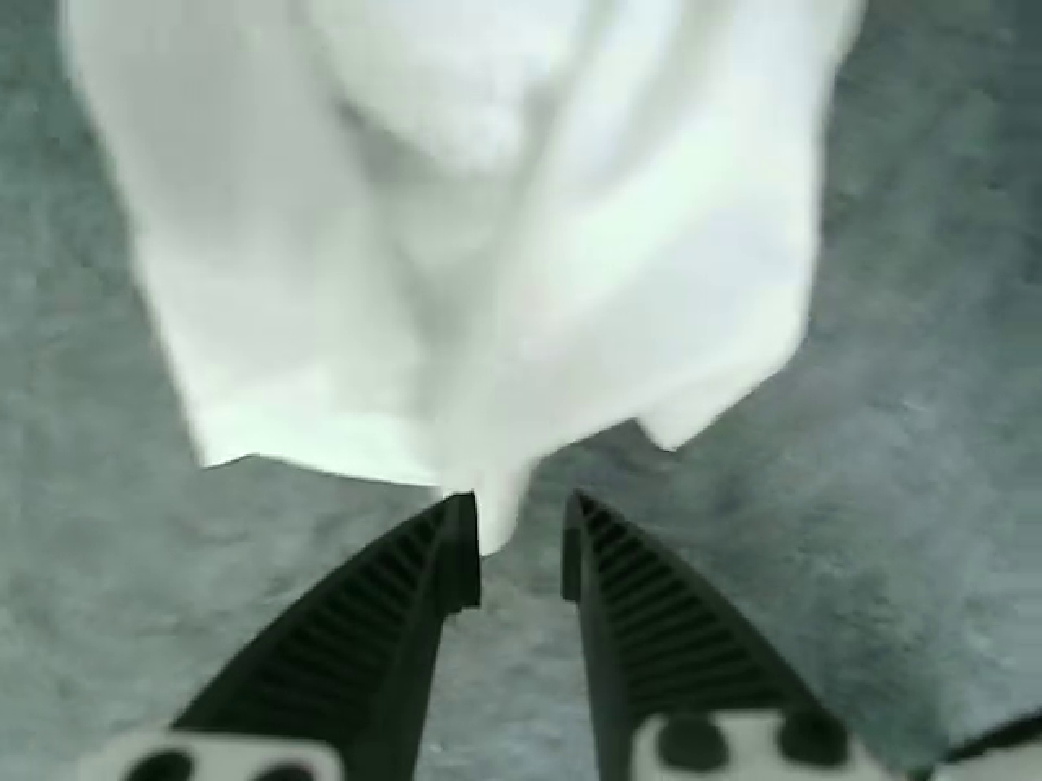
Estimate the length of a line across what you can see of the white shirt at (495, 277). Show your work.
Actual size ~ 17.7 cm
Edges: (137, 277), (813, 277)
Size in pixels = 813 - 137 = 676 px
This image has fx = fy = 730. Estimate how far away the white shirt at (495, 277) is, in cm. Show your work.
Distance from the camera = focal length * actual size / size in pixels = 730 * 17.7 / 676 = 19.1 cm
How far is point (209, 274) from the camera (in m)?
0.195
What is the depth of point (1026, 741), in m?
0.231
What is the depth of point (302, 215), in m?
0.189
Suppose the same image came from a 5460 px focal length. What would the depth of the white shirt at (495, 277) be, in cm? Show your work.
Distance from the camera = focal length * actual size / size in pixels = 5460 * 17.7 / 676 = 143.0 cm
